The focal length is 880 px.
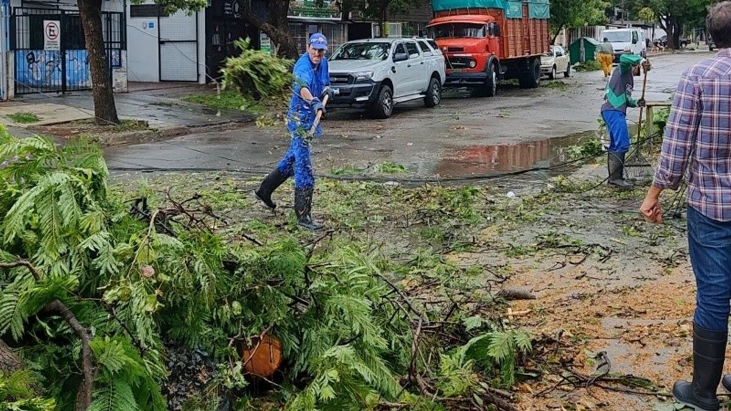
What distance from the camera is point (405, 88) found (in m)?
21.6

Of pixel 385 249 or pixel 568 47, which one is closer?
pixel 385 249

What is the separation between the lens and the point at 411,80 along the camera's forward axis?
21.9m

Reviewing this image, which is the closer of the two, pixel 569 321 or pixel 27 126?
pixel 569 321

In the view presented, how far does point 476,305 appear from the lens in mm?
5711

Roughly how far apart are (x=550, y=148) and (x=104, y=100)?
8.63m

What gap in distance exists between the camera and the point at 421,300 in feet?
18.7

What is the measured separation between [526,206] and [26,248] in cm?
635

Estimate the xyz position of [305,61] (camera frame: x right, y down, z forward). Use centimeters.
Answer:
(-55, -131, 803)

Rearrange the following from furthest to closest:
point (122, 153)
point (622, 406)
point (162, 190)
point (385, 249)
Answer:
1. point (122, 153)
2. point (162, 190)
3. point (385, 249)
4. point (622, 406)

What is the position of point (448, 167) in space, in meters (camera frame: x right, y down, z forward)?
(1.19, -0.55, 12.68)

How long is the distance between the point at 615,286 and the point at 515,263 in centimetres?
93

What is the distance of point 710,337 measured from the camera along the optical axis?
411cm

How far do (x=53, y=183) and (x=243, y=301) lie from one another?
1036mm

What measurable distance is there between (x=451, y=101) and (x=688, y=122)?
848 inches

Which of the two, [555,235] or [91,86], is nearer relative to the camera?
[555,235]

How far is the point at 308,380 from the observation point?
4.20 meters

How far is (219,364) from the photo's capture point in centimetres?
395

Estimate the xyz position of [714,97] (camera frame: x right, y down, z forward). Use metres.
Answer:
(1.60, -0.49, 4.04)

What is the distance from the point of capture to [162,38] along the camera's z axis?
27922 millimetres

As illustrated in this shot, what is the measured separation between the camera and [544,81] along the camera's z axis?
36.0 meters

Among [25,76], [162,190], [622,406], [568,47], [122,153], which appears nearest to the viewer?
[622,406]

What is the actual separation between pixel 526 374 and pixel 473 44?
888 inches
